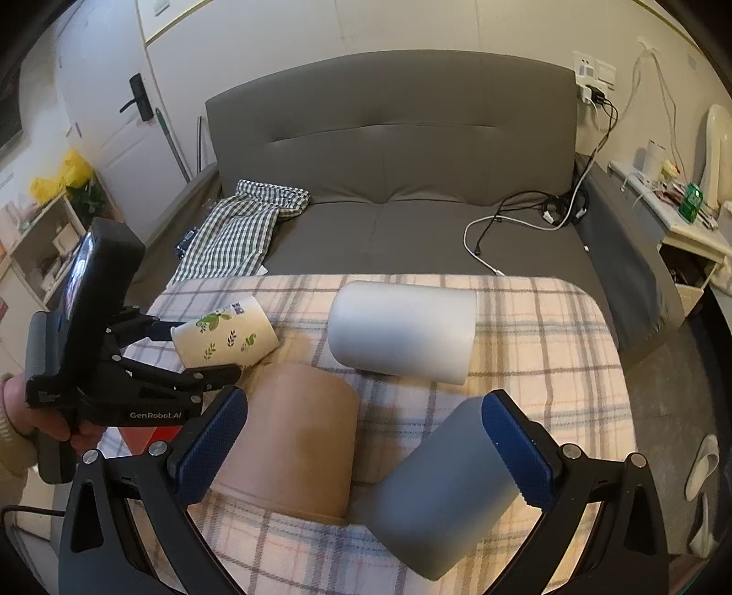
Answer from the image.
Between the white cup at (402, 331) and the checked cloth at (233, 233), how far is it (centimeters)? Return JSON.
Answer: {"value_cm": 66.6}
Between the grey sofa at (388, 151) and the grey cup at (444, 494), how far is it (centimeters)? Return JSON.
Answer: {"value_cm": 76.9}
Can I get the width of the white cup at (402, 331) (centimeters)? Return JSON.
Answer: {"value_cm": 6.6}
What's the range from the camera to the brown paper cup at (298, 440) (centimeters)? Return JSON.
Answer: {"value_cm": 13.0}
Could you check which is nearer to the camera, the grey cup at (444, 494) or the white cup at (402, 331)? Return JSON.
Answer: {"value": "grey cup"}
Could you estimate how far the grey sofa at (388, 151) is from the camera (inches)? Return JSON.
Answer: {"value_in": 26.9}
